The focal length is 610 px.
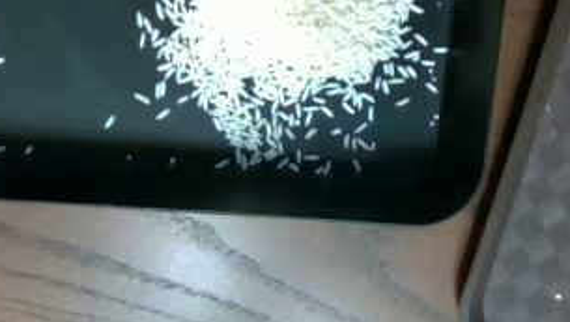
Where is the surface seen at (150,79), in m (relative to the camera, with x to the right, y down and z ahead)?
(-0.055, -0.034, 0.263)

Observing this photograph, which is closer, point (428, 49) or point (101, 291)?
point (428, 49)

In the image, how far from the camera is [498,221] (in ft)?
0.886

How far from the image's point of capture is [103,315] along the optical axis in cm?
28.6

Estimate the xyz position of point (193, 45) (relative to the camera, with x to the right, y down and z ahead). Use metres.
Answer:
(-0.037, -0.048, 0.260)

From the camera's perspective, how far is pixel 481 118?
0.789 ft

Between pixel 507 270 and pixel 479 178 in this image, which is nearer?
pixel 479 178

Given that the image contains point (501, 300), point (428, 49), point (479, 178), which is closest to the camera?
point (479, 178)

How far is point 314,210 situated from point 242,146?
0.147 feet

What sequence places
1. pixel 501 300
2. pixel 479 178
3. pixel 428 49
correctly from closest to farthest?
pixel 479 178 < pixel 428 49 < pixel 501 300

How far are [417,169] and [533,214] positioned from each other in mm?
60

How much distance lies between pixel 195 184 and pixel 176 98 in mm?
37

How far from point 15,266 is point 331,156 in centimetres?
14.6

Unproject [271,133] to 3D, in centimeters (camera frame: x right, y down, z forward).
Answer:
(-0.5, -1.2, 26.6)

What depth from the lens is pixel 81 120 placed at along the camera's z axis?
267 mm

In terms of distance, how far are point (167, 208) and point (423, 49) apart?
0.125m

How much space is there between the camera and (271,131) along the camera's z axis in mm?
266

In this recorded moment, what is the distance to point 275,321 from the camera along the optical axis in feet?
0.939

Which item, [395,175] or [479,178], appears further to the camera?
[395,175]

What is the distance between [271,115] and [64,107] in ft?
0.280

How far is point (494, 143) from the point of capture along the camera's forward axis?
0.266 m

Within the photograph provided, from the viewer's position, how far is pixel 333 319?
28.6 cm

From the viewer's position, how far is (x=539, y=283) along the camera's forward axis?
276 millimetres
